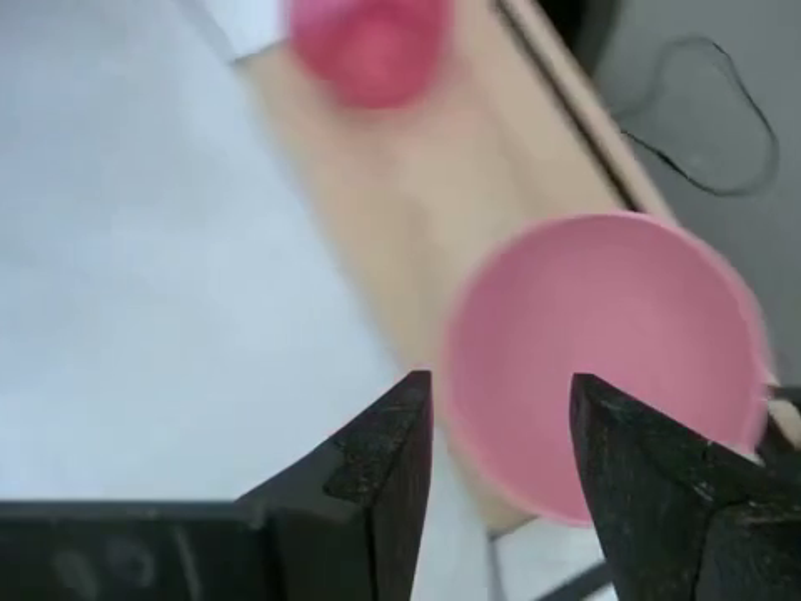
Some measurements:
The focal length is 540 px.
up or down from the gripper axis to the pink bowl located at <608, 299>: down
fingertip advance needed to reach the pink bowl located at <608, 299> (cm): 18.3
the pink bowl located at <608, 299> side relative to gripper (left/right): right
